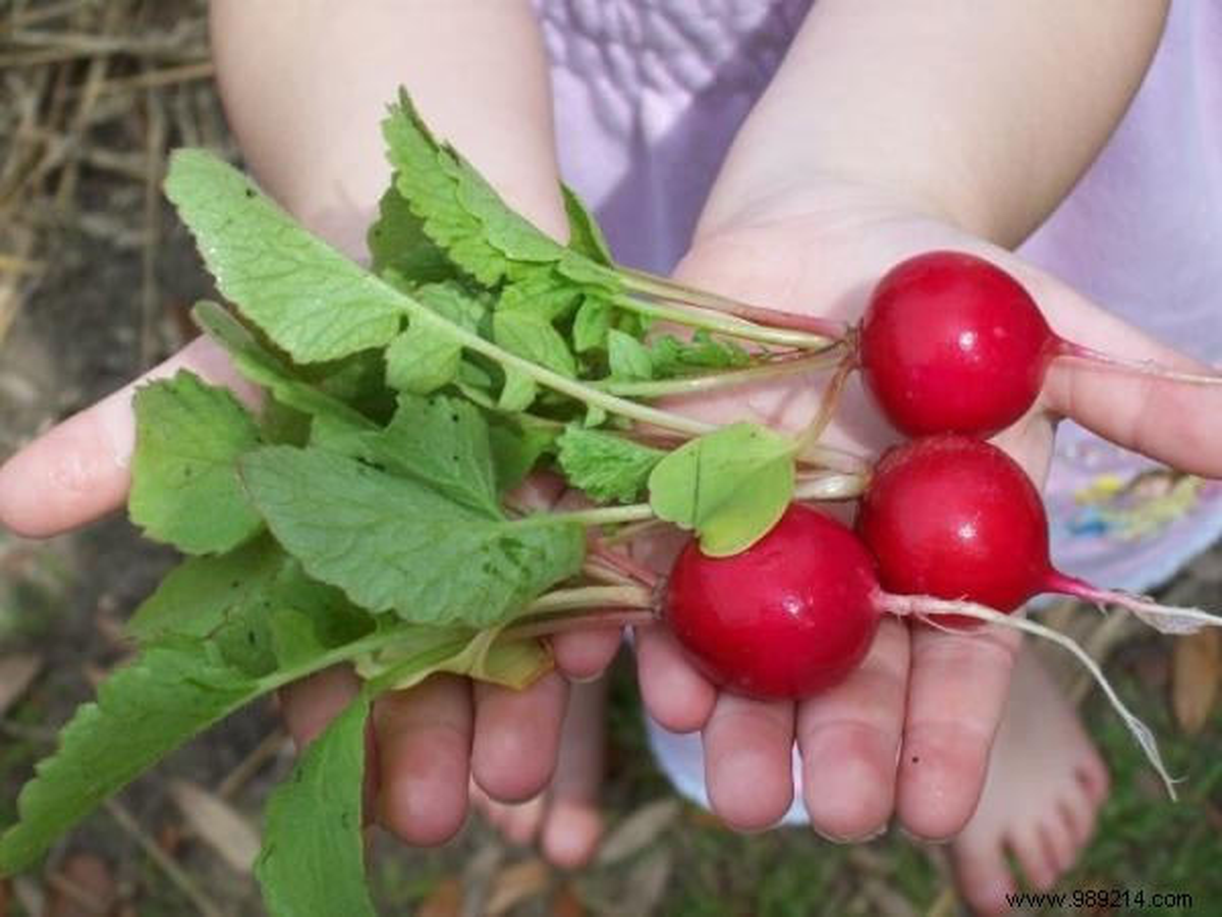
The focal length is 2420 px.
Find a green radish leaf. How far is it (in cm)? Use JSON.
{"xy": [404, 541], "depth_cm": 29.8}
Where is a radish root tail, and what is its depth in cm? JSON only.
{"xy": [1047, 634], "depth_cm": 30.6}
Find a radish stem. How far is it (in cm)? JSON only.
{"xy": [719, 378], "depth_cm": 32.6}
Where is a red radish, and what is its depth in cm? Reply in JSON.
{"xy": [815, 614], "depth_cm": 30.5}
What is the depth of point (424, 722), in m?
0.327
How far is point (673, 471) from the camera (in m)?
0.308
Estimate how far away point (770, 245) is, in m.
0.343
